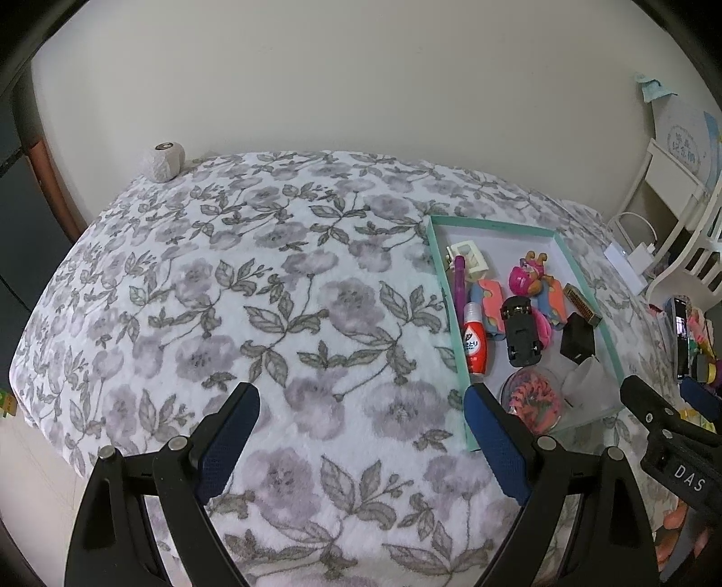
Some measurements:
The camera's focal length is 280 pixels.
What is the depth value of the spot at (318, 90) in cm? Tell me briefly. Looks like 43.8cm.
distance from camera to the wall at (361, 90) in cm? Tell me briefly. Maybe 43.1cm.
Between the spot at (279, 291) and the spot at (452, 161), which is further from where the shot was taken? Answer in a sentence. The spot at (452, 161) is the farther one.
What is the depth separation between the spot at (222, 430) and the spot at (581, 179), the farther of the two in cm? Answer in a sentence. The gap is 37.7cm.
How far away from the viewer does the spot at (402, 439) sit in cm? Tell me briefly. 22.5cm or so.
